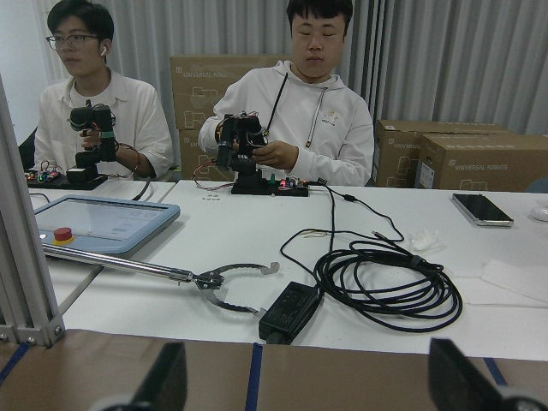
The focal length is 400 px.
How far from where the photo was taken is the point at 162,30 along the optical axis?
2.989 metres

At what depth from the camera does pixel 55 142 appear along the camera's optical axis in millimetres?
1415

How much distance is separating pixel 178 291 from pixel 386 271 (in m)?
0.350

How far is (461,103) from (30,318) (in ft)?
10.877

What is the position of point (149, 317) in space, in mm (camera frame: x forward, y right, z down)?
(576, -183, 162)

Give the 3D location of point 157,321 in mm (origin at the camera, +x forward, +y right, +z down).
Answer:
(569, -169, 166)

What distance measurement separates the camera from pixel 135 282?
65.3 centimetres

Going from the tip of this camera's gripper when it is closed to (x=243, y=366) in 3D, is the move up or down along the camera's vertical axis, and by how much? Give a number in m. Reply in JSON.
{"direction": "down", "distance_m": 0.102}

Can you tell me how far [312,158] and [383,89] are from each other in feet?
6.907

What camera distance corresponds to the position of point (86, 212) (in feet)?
2.726

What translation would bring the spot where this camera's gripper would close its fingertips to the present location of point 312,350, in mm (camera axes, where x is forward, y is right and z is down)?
(257, 27, 94)

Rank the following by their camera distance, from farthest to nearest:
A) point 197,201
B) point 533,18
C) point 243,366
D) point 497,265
1. point 533,18
2. point 197,201
3. point 497,265
4. point 243,366

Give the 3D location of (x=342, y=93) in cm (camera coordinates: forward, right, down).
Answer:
(135.2, 22.8, -37.9)

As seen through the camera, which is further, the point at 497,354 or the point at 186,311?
the point at 186,311

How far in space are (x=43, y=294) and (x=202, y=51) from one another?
2943mm

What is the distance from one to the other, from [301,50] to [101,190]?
72.5 cm

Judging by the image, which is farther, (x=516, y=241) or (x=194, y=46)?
(x=194, y=46)

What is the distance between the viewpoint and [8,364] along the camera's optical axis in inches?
15.16

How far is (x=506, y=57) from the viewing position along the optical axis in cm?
295.5

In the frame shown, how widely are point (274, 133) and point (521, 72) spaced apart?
260.8cm

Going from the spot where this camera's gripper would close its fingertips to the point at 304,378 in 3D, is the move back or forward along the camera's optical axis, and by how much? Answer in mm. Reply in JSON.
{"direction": "forward", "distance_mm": 224}

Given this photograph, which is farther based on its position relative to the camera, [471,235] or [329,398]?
[471,235]

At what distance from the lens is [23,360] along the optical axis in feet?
1.284

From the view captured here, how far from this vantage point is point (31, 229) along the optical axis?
0.373 metres

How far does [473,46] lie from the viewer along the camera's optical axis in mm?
2941

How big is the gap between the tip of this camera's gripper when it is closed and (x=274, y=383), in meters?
0.245

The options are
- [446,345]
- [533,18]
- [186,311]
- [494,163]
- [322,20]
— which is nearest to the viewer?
[446,345]
